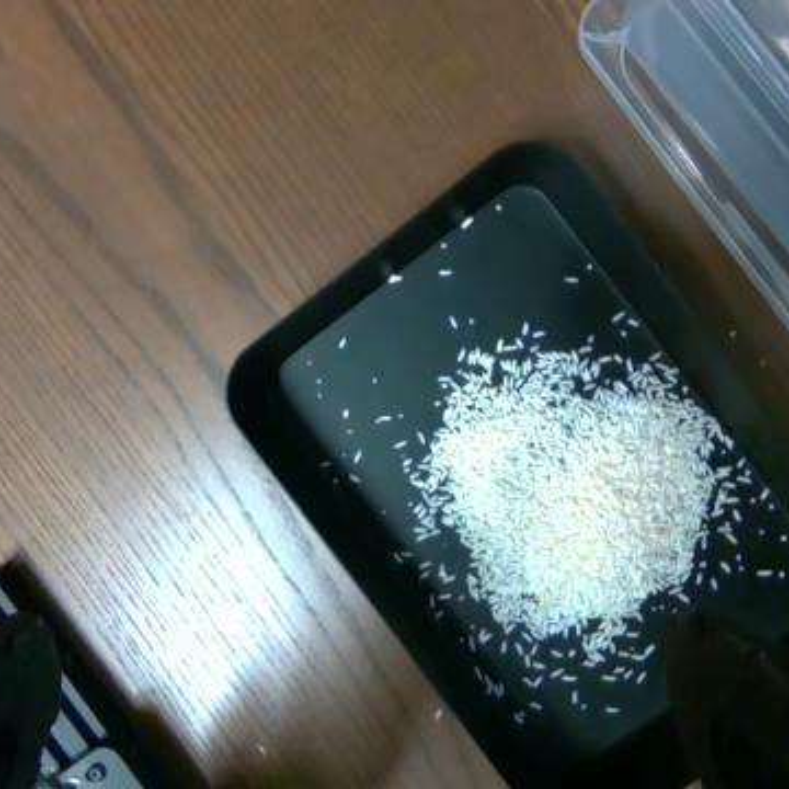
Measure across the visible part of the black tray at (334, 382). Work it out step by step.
True size ≈ 20.3 cm
Edges: (395, 630), (735, 374)
Apparent size = √((735 - 395)² + (630 - 374)²) = 426 px
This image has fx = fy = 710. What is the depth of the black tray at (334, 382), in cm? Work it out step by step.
Distance from the camera = focal length · true size / apparent size = 710 · 20.3 / 426 = 33.8 cm
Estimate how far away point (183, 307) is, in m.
0.367
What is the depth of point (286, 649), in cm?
37.1
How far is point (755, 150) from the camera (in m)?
0.325
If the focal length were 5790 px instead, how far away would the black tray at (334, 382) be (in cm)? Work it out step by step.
Distance from the camera = focal length · true size / apparent size = 5790 · 20.3 / 426 = 275.9 cm
